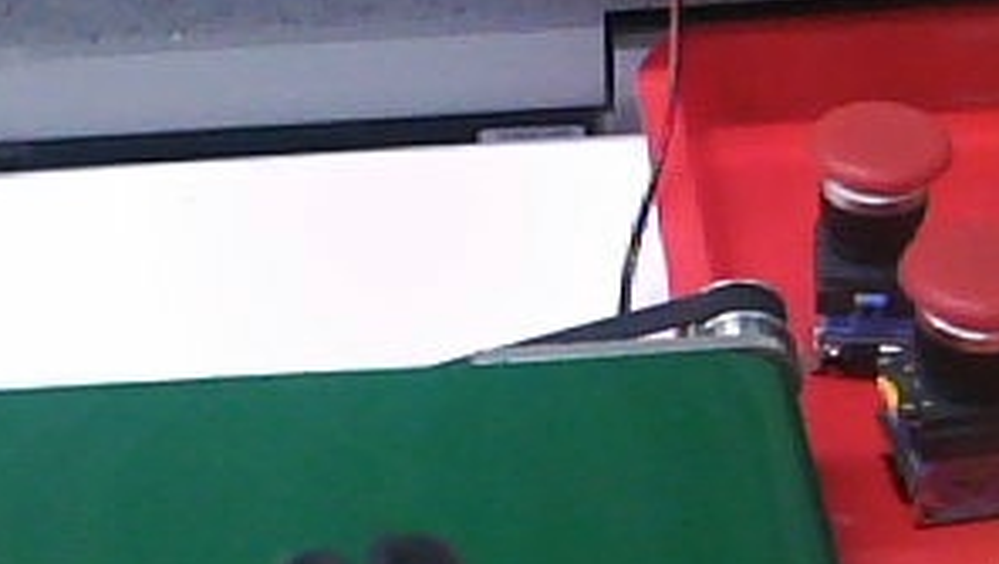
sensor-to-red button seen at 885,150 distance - 45 cm
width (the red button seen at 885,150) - 3 cm
